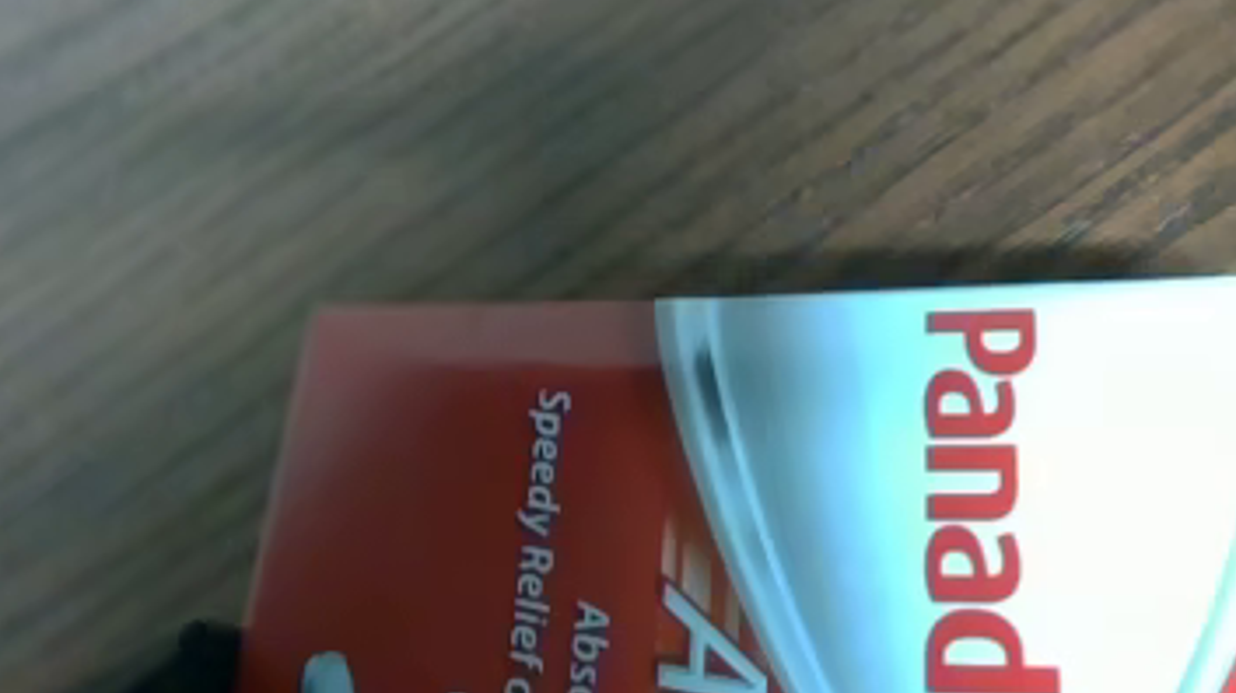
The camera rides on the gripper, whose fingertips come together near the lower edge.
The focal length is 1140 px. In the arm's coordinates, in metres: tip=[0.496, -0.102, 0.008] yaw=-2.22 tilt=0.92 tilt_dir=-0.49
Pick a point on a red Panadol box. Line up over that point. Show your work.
Red Panadol box: pixel (810, 600)
Going straight down, the gripper lands at: (763, 678)
Offset right in the image ≈ 0.007 m
Offset up in the image ≈ 0.003 m
Image right, in the arm's axes = (cos(yaw), sin(yaw)) = (cos(-2.22), sin(-2.22)) = (-0.605, -0.797)
Image up, in the arm's axes = (-sin(yaw), cos(yaw)) = (0.797, -0.605)
Move = offset right × image right + offset up × image up = 0.007 × (-0.605, -0.797) + 0.003 × (0.797, -0.605) = (-0.002, -0.007) m
New position = tip + move = (0.496, -0.102) + (-0.002, -0.007) = (0.494, -0.109) m
Length of the move = √((-0.002)² + (-0.007)²) = 0.007 m
Lined up before the move (within 0.02 m)? 0.007 < 0.02, so yes
